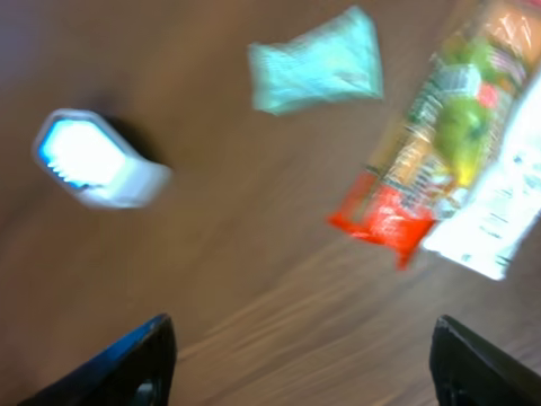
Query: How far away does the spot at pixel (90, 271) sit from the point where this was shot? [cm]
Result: approximately 62.4 cm
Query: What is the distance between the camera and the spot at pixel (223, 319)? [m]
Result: approximately 0.482 m
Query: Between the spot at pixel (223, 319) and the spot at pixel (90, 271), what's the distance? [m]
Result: approximately 0.275 m
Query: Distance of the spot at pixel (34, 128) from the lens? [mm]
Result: approximately 577 mm
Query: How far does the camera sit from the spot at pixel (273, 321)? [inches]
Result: approximately 17.4 in
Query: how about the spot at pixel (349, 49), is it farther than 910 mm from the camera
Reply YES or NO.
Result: NO
